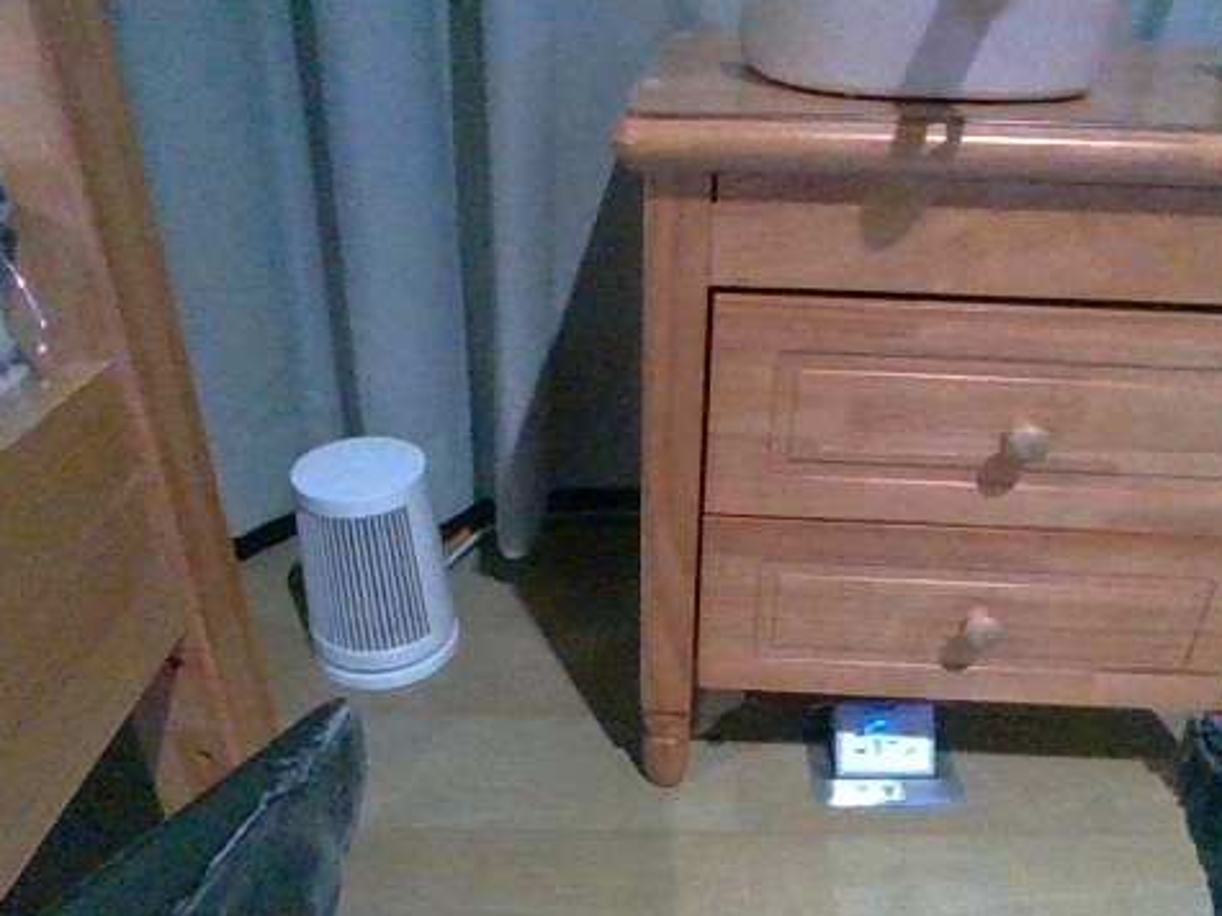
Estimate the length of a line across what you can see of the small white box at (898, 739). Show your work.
True span ≈ 7.9 cm
Edge pixels: (834, 739), (935, 739)
Span in the image = 935 - 834 = 101 px
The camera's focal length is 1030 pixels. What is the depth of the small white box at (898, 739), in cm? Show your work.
Depth = focal length · true span / span in the image = 1030 · 7.9 / 101 = 80.6 cm
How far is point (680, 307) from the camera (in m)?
0.589
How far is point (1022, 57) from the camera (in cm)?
54.1
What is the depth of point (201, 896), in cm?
7.3
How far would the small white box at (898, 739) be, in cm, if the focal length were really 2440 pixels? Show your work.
Depth = focal length · true span / span in the image = 2440 · 7.9 / 101 = 190.9 cm
